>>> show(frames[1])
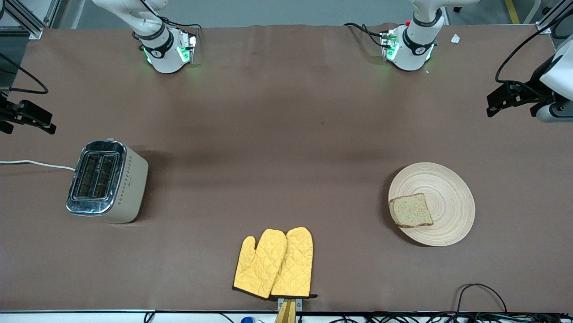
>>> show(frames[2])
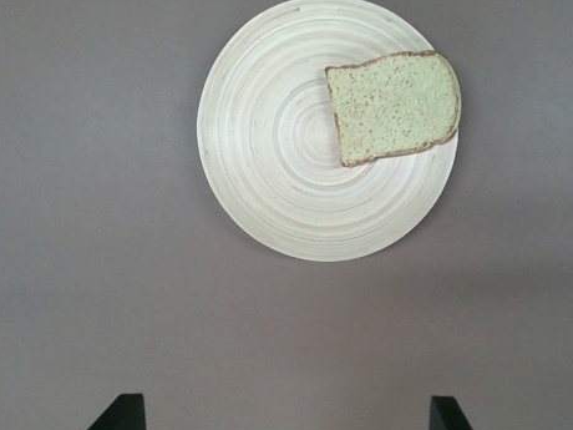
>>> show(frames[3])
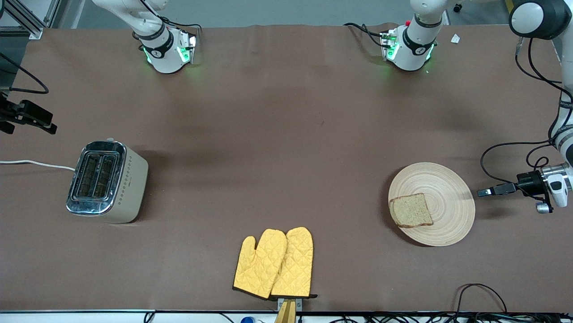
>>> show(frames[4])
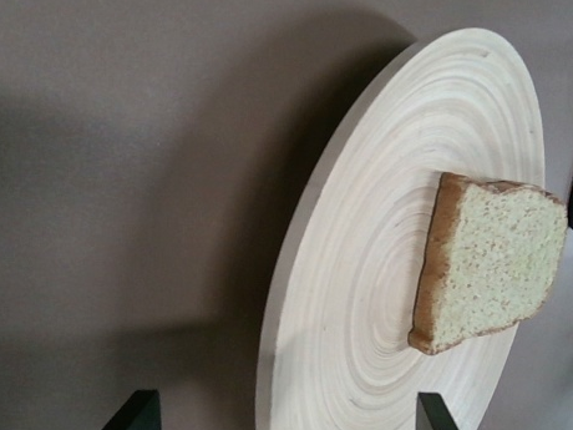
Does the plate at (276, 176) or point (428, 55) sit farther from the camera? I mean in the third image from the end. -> the plate at (276, 176)
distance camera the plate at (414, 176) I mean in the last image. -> 273mm
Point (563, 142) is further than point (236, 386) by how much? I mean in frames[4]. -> 314mm
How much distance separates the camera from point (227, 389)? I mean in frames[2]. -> 657mm
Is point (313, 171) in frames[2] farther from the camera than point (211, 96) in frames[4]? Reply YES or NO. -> YES
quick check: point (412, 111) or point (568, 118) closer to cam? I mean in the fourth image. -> point (412, 111)
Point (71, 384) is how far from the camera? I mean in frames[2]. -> 683mm
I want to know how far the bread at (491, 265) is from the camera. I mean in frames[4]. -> 322mm
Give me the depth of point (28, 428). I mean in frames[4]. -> 159mm
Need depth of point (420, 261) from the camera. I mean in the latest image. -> 306mm
